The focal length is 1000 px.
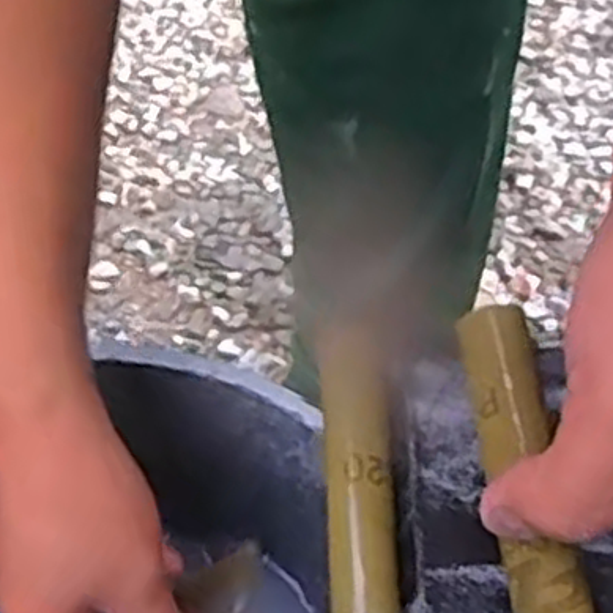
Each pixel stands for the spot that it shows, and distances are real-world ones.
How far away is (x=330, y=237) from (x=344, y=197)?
0.022m

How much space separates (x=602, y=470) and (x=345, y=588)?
3.29 inches

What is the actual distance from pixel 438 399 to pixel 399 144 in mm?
239

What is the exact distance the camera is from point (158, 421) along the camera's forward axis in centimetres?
48.4

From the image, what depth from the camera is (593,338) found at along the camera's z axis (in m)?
0.219

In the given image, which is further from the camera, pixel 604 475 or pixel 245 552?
pixel 245 552

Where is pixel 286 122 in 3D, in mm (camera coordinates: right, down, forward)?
(-11, -92, 521)

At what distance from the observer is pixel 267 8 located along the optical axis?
48.8 centimetres

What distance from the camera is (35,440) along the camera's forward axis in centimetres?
32.9

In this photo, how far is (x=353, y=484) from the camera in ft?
0.916

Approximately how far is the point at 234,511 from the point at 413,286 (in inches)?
6.24

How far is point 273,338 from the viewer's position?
0.803m

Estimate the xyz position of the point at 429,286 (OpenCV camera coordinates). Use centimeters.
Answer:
(6.5, -1.0, 55.4)

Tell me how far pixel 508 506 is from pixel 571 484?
0.078ft

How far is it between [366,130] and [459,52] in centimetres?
5.6

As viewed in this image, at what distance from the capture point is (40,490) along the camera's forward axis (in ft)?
1.094

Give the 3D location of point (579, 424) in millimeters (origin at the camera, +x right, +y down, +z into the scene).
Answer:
(58, 26, 222)

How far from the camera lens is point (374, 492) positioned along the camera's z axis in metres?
0.279

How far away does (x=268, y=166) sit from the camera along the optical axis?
1.033 m
